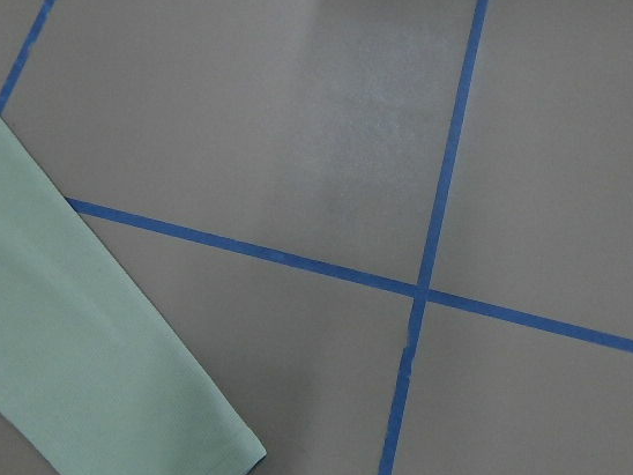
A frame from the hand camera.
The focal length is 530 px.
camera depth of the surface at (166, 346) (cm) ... 42
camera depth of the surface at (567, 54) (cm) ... 49
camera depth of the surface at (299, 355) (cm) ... 42
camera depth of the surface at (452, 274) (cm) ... 44
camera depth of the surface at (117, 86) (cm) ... 48
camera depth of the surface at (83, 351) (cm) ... 42
